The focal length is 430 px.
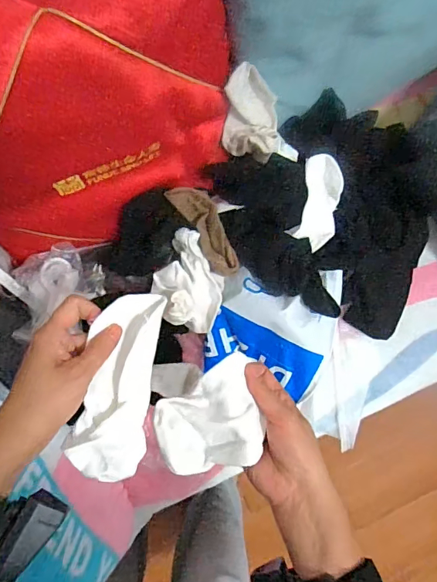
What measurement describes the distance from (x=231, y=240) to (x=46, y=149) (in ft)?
0.806

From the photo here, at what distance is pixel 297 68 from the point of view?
48.8 centimetres

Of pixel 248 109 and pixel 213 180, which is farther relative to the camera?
pixel 213 180

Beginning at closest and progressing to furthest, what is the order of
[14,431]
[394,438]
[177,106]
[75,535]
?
[14,431] < [177,106] < [75,535] < [394,438]

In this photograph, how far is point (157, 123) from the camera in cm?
45.3

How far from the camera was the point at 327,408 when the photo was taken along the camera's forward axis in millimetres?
658

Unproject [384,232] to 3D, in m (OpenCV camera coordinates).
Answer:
(0.230, -0.081, 0.600)

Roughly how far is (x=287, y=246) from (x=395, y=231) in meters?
0.166

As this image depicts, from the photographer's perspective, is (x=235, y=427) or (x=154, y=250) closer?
(x=235, y=427)

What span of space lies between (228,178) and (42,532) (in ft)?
1.362

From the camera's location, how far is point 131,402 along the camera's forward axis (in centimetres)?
34.9

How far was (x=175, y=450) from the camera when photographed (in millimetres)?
368

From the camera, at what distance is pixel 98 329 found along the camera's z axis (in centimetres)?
36.3

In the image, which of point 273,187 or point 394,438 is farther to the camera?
point 394,438

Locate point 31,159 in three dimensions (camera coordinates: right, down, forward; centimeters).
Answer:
(-18.1, -12.7, 41.6)

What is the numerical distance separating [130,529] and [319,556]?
13.81 inches

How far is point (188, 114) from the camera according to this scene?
0.465 metres

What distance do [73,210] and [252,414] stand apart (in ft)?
1.016

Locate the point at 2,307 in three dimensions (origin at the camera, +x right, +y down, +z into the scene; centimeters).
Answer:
(-26.1, 2.0, 52.2)

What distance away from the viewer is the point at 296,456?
36.5 cm

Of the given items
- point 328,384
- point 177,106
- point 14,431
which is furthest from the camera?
point 328,384

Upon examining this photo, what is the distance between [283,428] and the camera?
370 mm

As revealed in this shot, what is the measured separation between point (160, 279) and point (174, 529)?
0.599 m
